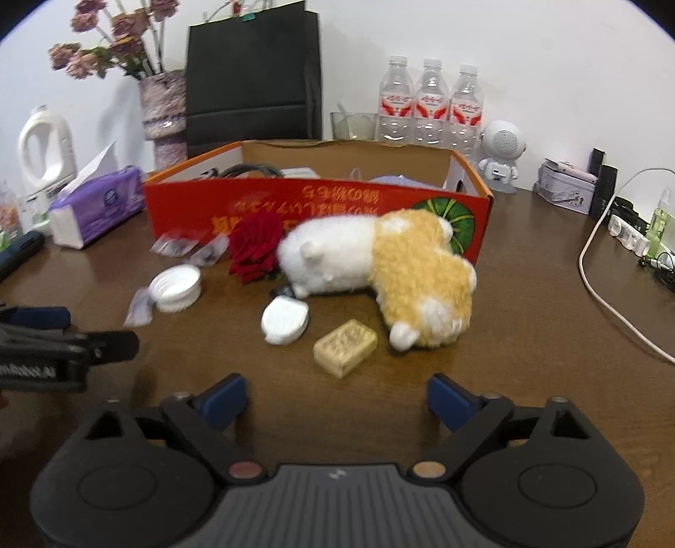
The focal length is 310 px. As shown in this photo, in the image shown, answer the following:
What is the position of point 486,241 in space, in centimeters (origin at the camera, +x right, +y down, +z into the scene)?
(16.1, -6.8, 31.1)

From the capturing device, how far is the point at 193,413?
7.7 centimetres

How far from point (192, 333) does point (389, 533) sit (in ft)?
0.619

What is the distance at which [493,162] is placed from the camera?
48.2 cm

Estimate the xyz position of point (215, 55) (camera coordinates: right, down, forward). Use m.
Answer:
(-0.225, -0.452, 0.404)

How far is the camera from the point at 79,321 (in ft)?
0.651

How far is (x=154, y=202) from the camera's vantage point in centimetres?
26.4

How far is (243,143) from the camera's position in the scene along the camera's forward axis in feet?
1.413

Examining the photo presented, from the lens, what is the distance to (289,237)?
21.2 cm

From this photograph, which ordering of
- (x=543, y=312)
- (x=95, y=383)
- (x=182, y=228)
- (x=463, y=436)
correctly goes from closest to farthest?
1. (x=463, y=436)
2. (x=95, y=383)
3. (x=543, y=312)
4. (x=182, y=228)

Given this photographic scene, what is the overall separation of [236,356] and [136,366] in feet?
0.226

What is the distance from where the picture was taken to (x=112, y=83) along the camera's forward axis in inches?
21.31

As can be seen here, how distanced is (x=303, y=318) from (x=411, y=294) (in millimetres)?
66

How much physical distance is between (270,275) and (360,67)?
19.50 inches

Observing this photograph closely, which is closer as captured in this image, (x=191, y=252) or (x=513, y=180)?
(x=191, y=252)

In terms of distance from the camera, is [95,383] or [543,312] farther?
[543,312]

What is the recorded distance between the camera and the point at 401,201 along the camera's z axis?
22.4 cm

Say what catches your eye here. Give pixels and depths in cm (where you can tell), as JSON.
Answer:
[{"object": "white cap", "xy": [175, 289], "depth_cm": 20.8}, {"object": "open red cardboard box", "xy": [186, 202], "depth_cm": 25.9}, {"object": "robot-shaped speaker", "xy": [502, 156], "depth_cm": 45.9}, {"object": "tan block", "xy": [345, 347], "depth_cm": 17.2}, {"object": "power strip", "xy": [629, 232]}]
